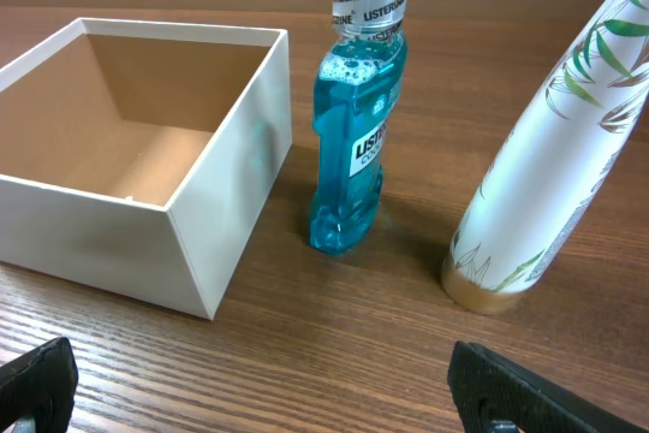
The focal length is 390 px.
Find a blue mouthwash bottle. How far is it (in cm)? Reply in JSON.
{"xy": [357, 134], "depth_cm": 19.9}
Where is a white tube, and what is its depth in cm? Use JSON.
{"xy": [547, 170], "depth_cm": 16.0}
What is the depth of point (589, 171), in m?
0.154
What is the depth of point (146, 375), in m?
0.222
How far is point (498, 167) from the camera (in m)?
0.181
